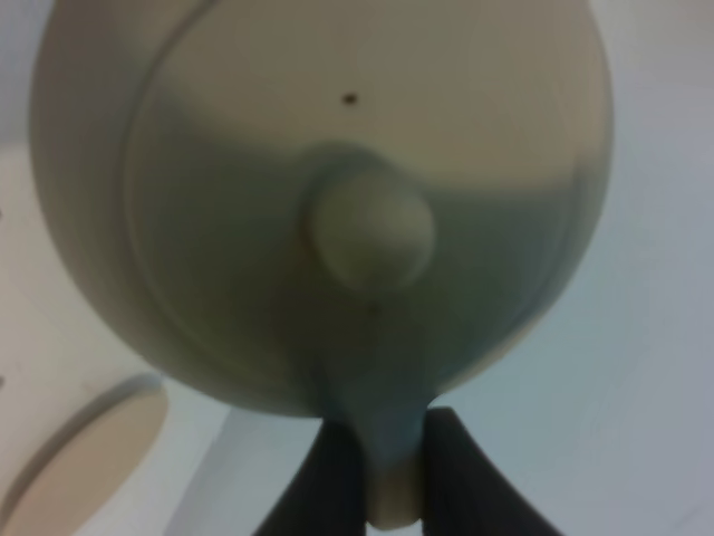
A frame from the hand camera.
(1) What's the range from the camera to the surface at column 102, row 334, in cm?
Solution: approximately 30.8 centimetres
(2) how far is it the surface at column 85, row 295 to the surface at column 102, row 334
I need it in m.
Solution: approximately 0.069 metres
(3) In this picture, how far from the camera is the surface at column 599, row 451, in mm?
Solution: approximately 505 millimetres
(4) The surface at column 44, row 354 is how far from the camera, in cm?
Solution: approximately 27.5 centimetres
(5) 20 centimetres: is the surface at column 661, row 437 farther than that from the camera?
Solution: yes
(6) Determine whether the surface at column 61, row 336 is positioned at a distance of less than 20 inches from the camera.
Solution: yes
